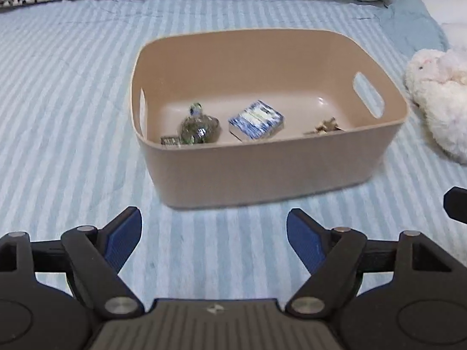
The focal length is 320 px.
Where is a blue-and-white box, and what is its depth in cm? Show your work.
Position in the image: (257, 126)
Edges: (236, 137), (276, 110)
Size in pixels = sqrt((276 - 236)**2 + (137 - 110)**2) = 48 px
Real size ~ 6.8 cm
Distance from the camera = focal length * real size / size in pixels = 320 * 6.8 / 48 = 45.3 cm
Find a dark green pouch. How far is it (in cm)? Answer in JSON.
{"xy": [197, 128], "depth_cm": 41.5}
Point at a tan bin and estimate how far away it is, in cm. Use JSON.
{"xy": [270, 165], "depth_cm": 29.2}
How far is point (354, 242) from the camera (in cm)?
8.8
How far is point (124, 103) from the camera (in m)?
0.46
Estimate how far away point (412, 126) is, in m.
0.44
